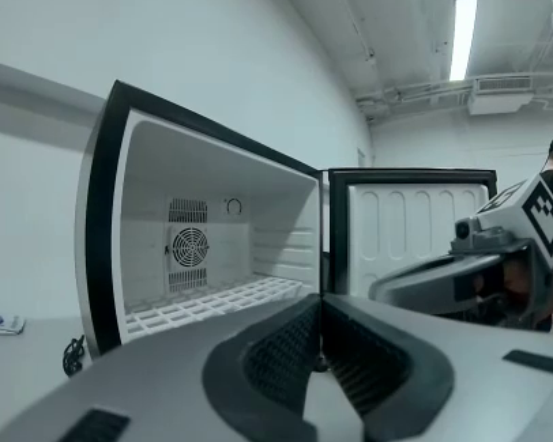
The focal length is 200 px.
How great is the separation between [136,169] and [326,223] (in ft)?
1.254

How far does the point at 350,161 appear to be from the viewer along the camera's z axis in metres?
2.355

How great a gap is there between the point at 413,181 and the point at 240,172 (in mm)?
359

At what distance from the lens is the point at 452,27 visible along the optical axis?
3.211ft

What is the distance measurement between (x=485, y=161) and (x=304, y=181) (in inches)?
141.45

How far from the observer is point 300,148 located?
1501mm

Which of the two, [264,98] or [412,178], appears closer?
[412,178]

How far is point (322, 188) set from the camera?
17.60 inches

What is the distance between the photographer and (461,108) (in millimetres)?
2204

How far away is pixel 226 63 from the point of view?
931 mm

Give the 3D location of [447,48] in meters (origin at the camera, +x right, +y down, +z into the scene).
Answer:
(1.937, -2.007, 1.350)

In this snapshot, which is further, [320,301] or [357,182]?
[357,182]

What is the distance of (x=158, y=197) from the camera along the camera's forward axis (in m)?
0.392

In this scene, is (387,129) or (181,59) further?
(387,129)

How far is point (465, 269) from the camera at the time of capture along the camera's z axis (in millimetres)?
95

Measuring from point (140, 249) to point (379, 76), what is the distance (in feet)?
10.160

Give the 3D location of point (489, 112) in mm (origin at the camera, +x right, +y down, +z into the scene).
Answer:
(3107, -1537, 1752)

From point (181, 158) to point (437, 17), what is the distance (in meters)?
2.684

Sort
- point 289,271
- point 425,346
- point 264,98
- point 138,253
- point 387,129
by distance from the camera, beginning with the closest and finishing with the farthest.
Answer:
point 425,346 → point 138,253 → point 289,271 → point 264,98 → point 387,129

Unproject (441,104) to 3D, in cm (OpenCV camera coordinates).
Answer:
(263.0, -185.6, 229.3)

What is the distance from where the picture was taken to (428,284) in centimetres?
10.4

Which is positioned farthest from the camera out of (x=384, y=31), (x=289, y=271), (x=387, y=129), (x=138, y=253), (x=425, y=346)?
(x=387, y=129)

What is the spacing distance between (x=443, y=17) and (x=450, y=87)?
4.021 ft
